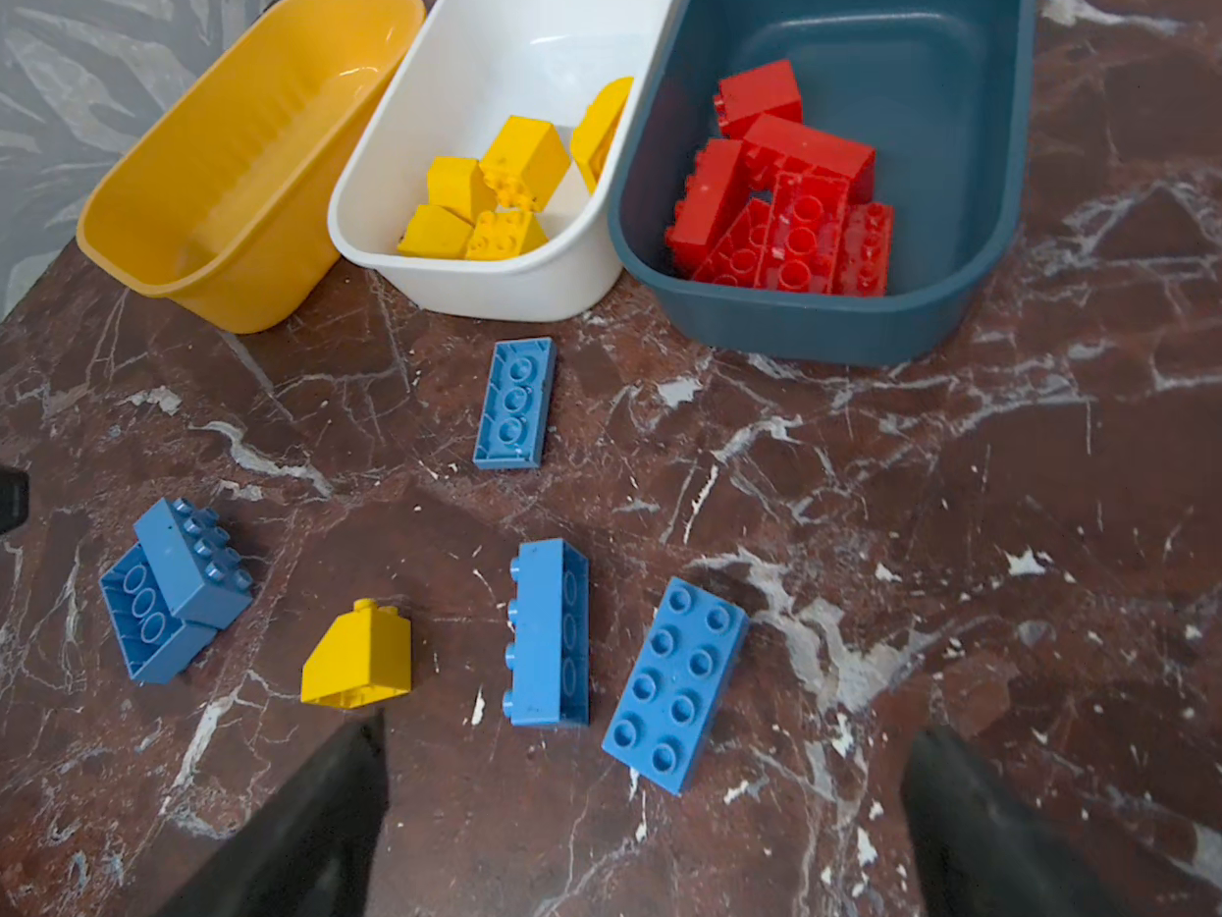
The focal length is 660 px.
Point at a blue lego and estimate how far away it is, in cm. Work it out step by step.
Position in the image: (197, 572)
Edge pixels: (161, 501), (226, 626)
Size in pixels = √((226 - 161)² + (626 - 501)²) = 141 px
Real size ≈ 7.0 cm
Distance = focal length × real size / size in pixels = 660 × 7.0 / 141 = 32.8 cm
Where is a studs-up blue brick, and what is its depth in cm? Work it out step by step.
Position in the image: (682, 671)
Edge pixels: (634, 668), (716, 703)
Size in pixels = √((716 - 634)² + (703 - 668)²) = 89 px
Real size ≈ 3.2 cm
Distance = focal length × real size / size in pixels = 660 × 3.2 / 89 = 23.7 cm
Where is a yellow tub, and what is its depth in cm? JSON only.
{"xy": [204, 216], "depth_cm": 48.6}
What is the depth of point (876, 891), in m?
0.218
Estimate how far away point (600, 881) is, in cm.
24.1
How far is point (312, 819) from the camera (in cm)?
7.4
